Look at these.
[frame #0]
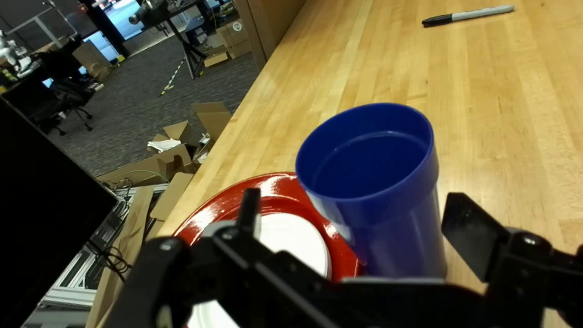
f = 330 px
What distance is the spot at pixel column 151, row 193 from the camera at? 2.43 m
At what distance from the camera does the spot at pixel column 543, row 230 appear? 0.28 m
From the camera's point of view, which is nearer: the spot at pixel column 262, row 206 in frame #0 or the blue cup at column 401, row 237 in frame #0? The blue cup at column 401, row 237 in frame #0
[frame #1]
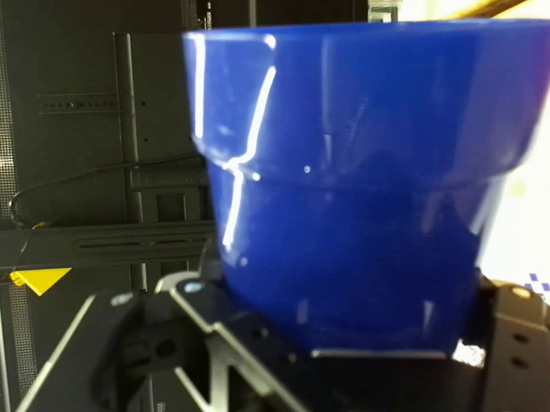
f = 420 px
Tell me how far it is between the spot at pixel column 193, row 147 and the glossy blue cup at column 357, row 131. 0.82 m
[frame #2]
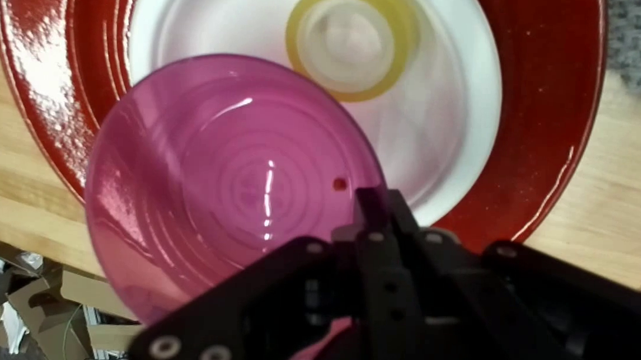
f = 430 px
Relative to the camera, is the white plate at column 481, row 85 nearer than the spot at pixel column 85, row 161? Yes
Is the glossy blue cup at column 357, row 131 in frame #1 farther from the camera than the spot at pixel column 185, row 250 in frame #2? No
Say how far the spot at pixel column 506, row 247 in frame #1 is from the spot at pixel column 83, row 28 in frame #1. 0.85 m
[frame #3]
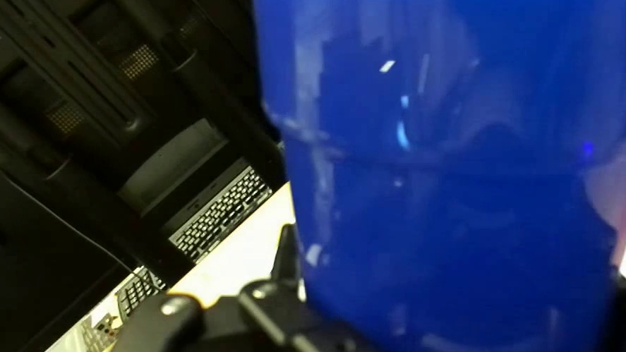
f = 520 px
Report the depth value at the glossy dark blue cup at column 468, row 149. 0.08 m
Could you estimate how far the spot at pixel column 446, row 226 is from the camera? 0.09 m
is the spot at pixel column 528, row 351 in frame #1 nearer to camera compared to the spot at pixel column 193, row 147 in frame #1 Yes
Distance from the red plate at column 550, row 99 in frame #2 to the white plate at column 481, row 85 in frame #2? 0.03 m
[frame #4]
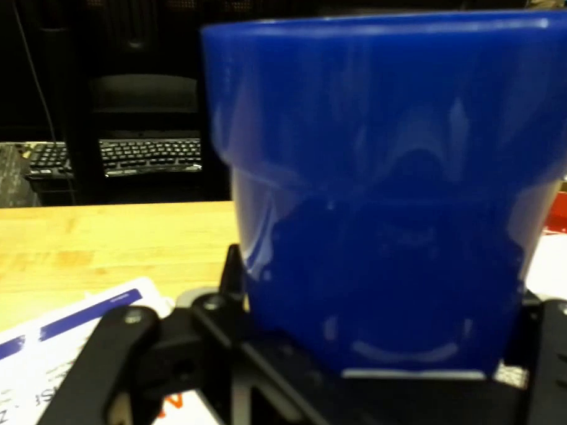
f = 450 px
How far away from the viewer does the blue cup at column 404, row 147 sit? 0.08 m
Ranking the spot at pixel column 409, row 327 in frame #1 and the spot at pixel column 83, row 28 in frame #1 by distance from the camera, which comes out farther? The spot at pixel column 83, row 28 in frame #1
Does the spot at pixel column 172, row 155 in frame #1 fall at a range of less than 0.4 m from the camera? No
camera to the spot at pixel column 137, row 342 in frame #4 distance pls 0.10 m
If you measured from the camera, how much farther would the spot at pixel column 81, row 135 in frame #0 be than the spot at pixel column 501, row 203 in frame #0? 3.99 m
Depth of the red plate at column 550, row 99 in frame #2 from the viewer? 0.16 m
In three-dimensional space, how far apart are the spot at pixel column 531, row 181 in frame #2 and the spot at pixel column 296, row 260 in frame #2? 0.12 m
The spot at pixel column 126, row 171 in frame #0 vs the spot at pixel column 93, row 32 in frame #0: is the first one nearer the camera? Yes
